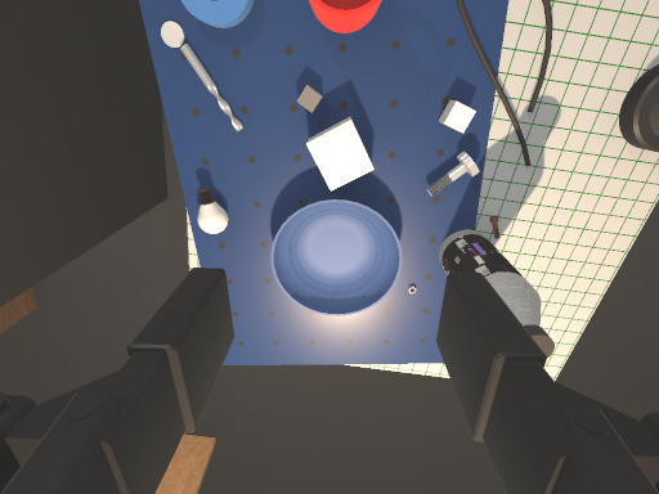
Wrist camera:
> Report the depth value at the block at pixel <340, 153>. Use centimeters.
35.5 cm
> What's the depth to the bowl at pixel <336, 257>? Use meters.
0.444 m
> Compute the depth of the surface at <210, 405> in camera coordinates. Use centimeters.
149.9 cm
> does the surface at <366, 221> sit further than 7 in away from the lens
yes
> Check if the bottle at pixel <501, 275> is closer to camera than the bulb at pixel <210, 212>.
yes
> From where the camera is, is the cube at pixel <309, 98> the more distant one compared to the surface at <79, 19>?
no
